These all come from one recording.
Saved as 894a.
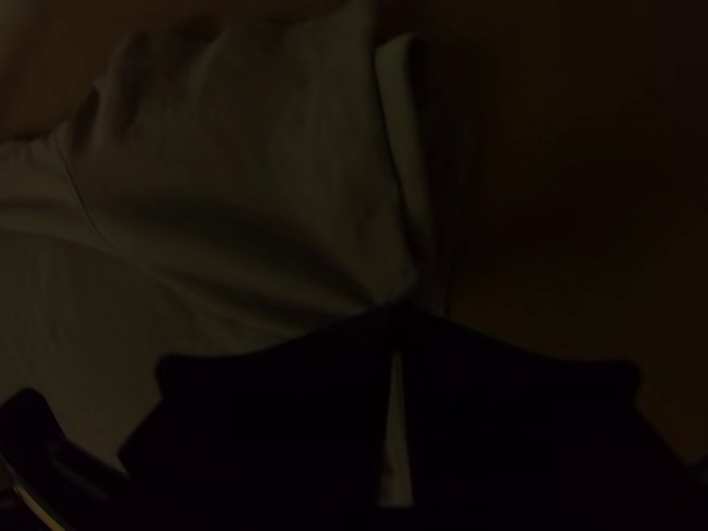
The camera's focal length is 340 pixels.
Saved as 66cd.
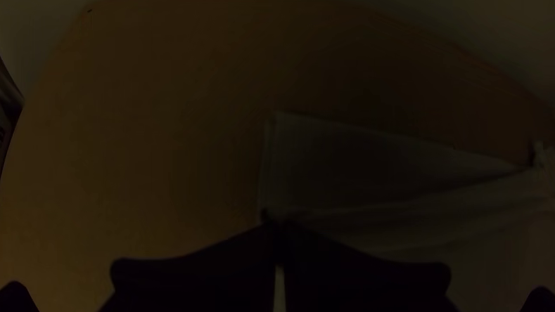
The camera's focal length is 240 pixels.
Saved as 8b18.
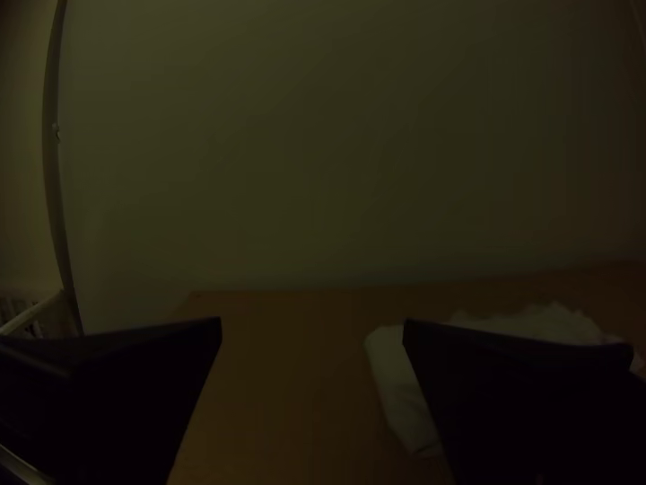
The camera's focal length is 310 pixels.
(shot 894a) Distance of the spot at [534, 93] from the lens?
Approx. 129 millimeters

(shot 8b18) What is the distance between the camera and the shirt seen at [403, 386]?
Approx. 282 millimeters

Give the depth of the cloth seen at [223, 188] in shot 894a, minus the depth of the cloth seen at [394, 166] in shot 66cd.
-41 millimeters

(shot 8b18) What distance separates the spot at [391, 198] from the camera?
Approx. 559 millimeters

